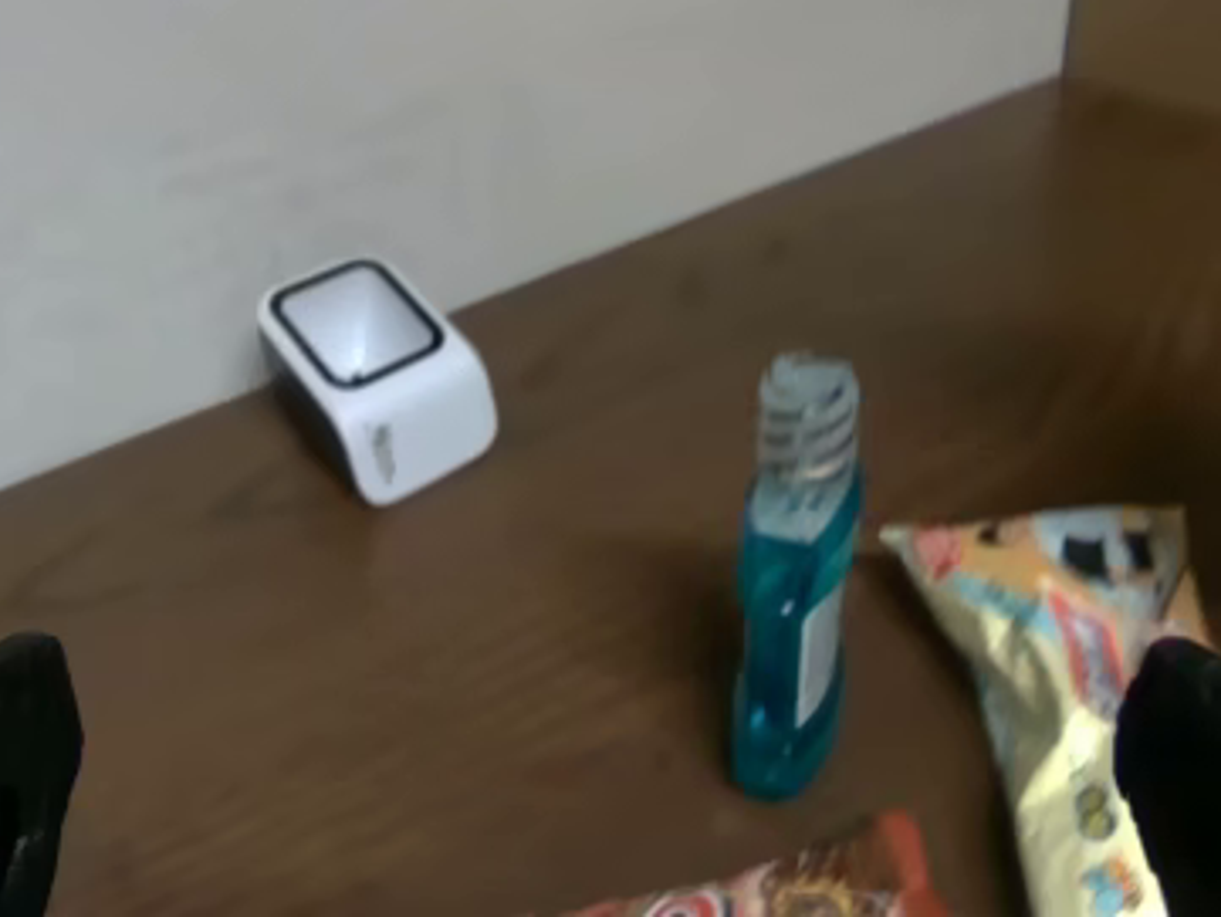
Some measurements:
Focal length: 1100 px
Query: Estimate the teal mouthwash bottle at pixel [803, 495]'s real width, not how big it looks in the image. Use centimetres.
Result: 3.6 cm
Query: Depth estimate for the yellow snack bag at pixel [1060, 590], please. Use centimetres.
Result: 43.5 cm
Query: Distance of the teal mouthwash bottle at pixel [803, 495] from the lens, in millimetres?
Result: 364 mm
